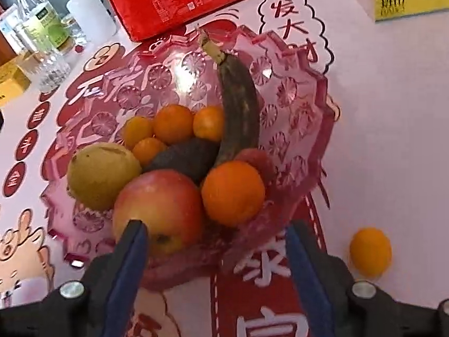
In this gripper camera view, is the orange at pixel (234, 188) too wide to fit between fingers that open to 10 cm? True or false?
false
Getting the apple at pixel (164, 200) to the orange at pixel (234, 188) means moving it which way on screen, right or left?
right
